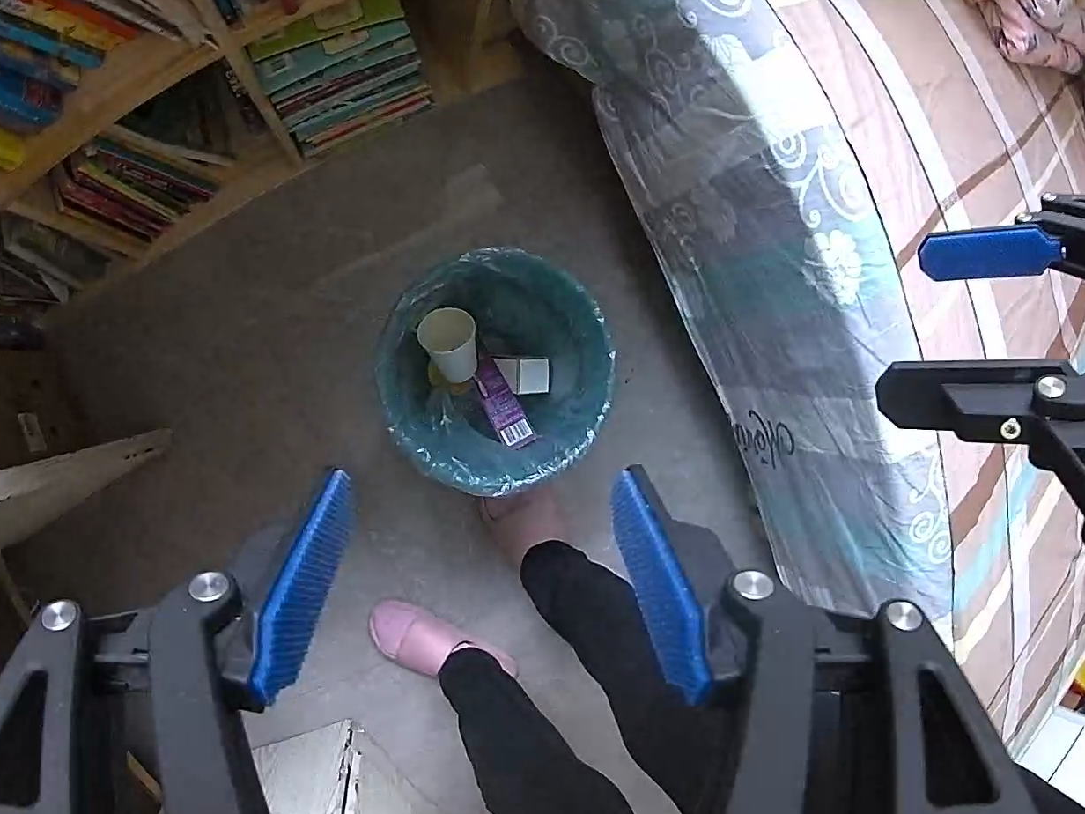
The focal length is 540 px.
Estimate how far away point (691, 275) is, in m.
0.65
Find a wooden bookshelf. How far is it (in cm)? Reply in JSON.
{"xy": [217, 40], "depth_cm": 39.8}
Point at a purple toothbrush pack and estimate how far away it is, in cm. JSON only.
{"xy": [503, 403], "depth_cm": 69.3}
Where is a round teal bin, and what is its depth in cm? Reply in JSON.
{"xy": [573, 432], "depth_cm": 57.6}
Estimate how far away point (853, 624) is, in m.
0.07
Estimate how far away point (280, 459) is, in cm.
77.1
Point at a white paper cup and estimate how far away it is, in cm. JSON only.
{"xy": [450, 342], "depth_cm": 69.7}
